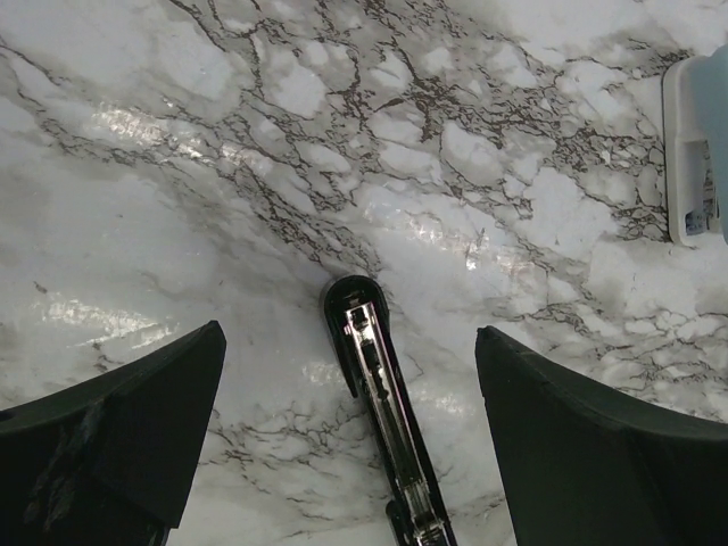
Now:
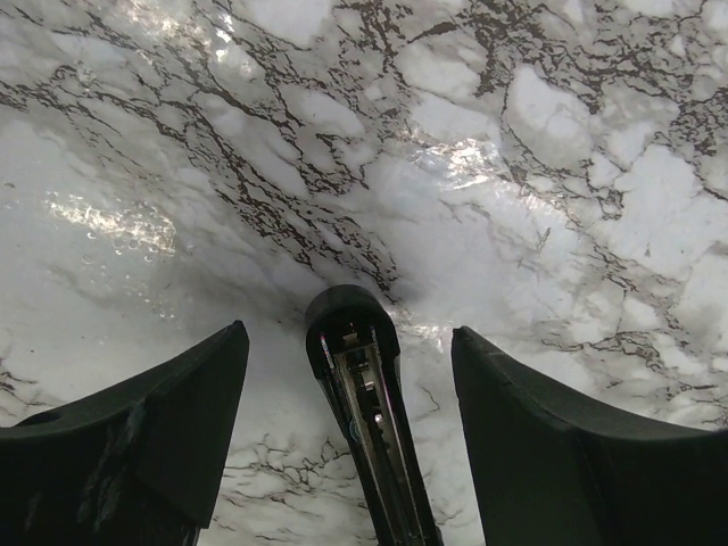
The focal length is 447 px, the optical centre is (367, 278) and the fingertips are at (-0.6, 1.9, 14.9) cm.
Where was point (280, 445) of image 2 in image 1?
[304, 410]
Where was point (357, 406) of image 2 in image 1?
[365, 364]
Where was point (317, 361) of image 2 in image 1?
[330, 335]
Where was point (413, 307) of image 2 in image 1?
[395, 290]
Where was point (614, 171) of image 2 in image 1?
[521, 185]
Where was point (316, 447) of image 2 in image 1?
[332, 411]
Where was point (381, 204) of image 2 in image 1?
[366, 216]
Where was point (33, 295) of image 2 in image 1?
[127, 294]
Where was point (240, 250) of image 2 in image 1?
[271, 254]
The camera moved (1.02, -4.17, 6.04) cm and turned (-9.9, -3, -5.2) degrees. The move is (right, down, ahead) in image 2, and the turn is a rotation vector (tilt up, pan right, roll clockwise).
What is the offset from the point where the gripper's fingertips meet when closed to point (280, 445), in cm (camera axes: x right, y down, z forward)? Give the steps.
In image 1: (304, 410)
Lens distortion: small
With the camera's turn undone = (304, 410) rotated by (9.9, 3, 5.2) degrees = (322, 324)
Shift in y = 324 - 445 = -121 px
Pixels from centre = 324 - 278 = 46 px
Depth = (focal length * move down - pixels from centre * move ahead) / shift = (447 * (-4.17) - 46 * 6.04) / (-121) = (-1863.99 - 277.84) / (-121) = -2141.83 / (-121) = 17.7 cm
Right of the camera = (x - centre x) * depth / focal length = (280 - 367) * 17.7 / 447 = -3.4 cm
Down from the camera = (y - centre y) * depth / focal length = (445 - 278) * 17.7 / 447 = 6.6 cm
From the fingertips = (right, down, depth) - fingertips = (-3.4, 6.6, 17.7) - (-0.6, 1.9, 14.9) = (-2.8, 4.7, 2.8) cm
Between the fingers? no
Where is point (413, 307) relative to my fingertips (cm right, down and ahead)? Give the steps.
In image 1: (395, 290)
Lens distortion: small
With the camera's turn undone = (395, 290) rotated by (9.9, 3, 5.2) degrees = (421, 216)
Shift in y = 216 - 307 = -91 px
Pixels from centre = 216 - 278 = -62 px
Depth = (focal length * move down - pixels from centre * move ahead) / shift = (447 * (-4.17) - (-62) * 6.04) / (-91) = (-1863.99 - (-374.48)) / (-91) = -1489.51 / (-91) = 16.4 cm
Right of the camera = (x - centre x) * depth / focal length = (413 - 367) * 16.4 / 447 = 1.7 cm
Down from the camera = (y - centre y) * depth / focal length = (307 - 278) * 16.4 / 447 = 1.1 cm
From the fingertips = (right, down, depth) - fingertips = (1.7, 1.1, 16.4) - (-0.6, 1.9, 14.9) = (2.3, -0.8, 1.5) cm
Between the fingers? no
